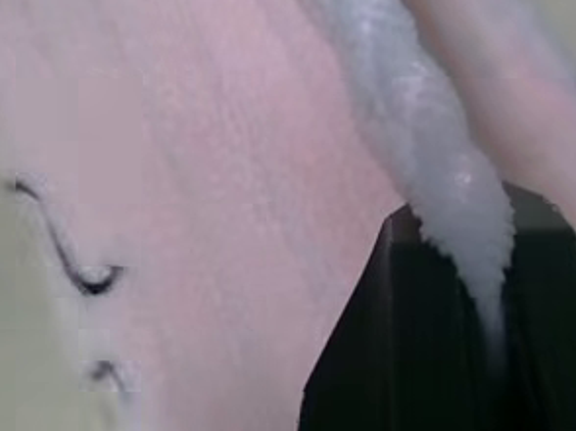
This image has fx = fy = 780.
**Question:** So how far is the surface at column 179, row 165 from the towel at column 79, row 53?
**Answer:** 3.3 cm

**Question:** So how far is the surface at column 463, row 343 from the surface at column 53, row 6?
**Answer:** 12.2 cm

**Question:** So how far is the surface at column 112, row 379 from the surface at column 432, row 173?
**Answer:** 7.9 cm

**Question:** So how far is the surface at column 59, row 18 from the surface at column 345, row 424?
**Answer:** 11.8 cm

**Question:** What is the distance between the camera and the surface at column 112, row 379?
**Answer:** 13.4 cm

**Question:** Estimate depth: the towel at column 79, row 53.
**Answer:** 15.1 cm

